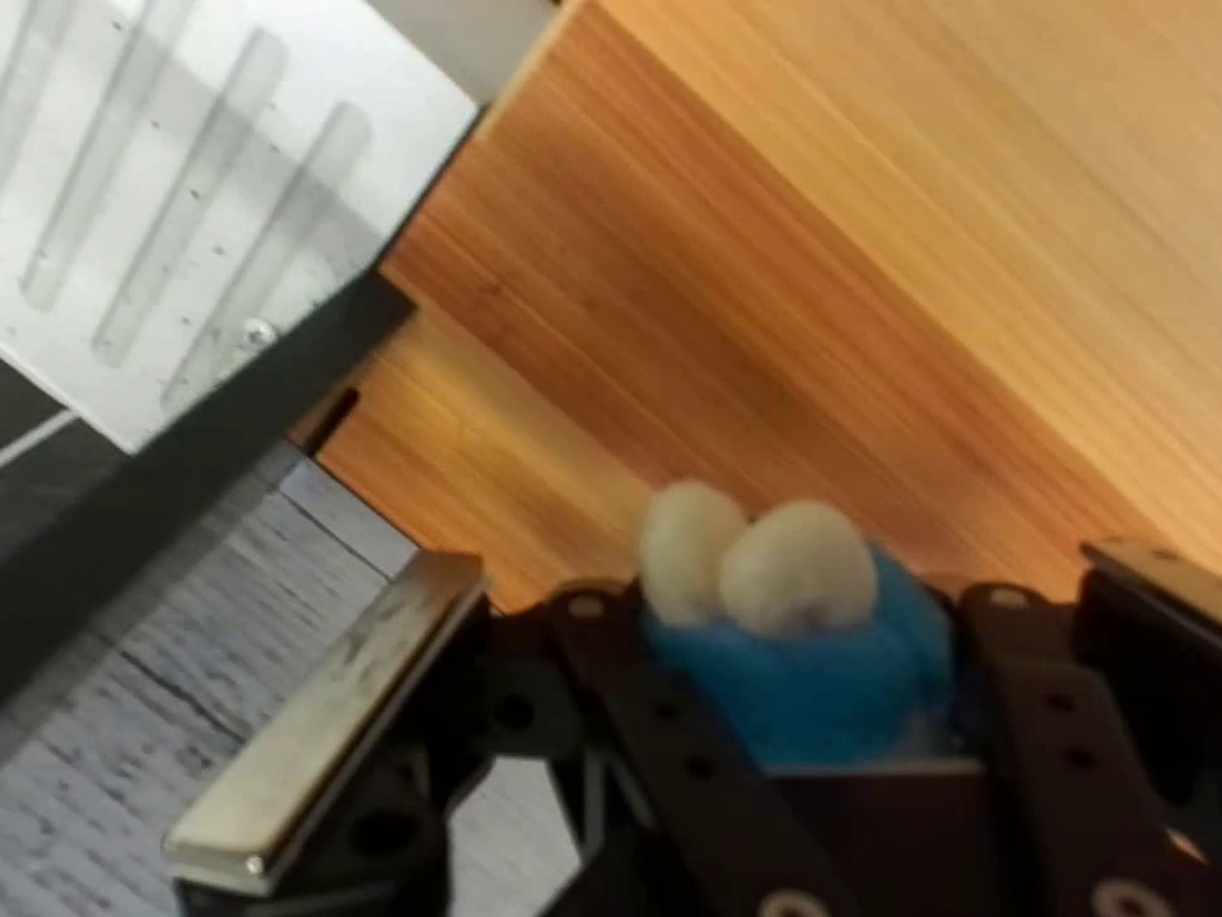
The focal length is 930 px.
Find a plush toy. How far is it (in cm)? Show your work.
Position in the image: (800, 625)
Endpoints: (647, 625), (947, 625)
Size in the image = 947 − 647 = 300 px
True size ≈ 4.0 cm
Distance from the camera = focal length × true size ÷ size in the image = 930 × 4.0 ÷ 300 = 12.4 cm
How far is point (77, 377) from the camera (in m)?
0.211
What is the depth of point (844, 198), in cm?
15.4
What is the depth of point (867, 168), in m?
0.151
